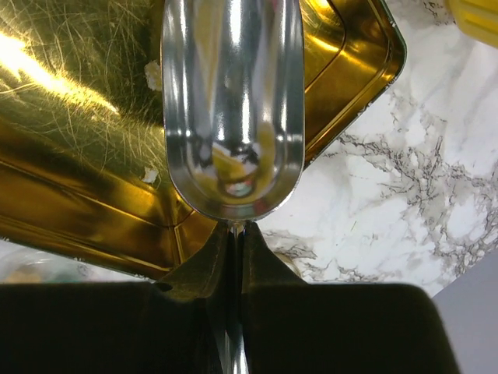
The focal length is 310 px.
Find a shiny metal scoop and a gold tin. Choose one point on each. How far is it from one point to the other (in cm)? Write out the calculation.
Shiny metal scoop: pixel (232, 54), depth ≈ 11.0 cm
Gold tin: pixel (89, 194), depth ≈ 17.7 cm
Offset across the image ≈ 10.2 cm
Depth offset = 17.7 − 11.0 = 6.7 cm
Total distance = √(offset across the image² + depth offset²) = √(10.2² + 6.7²) = 12.2 cm
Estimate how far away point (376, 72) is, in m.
0.143
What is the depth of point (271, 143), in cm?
12.3
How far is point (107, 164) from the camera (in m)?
0.173
